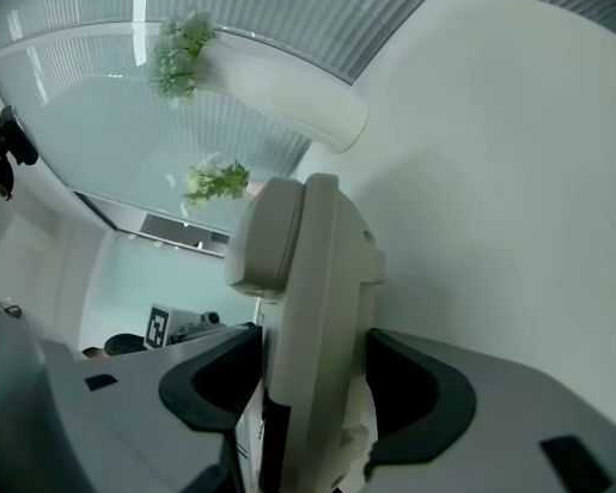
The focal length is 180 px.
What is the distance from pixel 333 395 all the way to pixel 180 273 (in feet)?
7.235

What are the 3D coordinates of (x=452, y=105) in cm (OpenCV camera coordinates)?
(11.7, -11.3, 9.7)

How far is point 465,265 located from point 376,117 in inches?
8.33

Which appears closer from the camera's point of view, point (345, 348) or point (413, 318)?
point (345, 348)

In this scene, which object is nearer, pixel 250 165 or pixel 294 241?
pixel 294 241

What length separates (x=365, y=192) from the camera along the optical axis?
0.192m

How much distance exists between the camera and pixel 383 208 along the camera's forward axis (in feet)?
0.527

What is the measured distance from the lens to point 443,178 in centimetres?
10.5

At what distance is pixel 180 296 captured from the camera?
1.682 m

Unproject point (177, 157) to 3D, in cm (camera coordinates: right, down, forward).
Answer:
(-51.1, -34.1, 57.2)

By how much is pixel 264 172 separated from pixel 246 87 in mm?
488

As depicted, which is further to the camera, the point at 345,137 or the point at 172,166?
the point at 172,166

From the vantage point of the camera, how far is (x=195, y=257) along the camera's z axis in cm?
185.6

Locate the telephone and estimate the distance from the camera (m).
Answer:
(318,292), 0.064 m

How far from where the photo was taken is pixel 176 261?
175.8 centimetres

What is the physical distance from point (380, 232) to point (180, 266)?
86.35 inches

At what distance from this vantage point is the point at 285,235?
0.069 metres

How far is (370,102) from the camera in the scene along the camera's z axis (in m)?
0.215
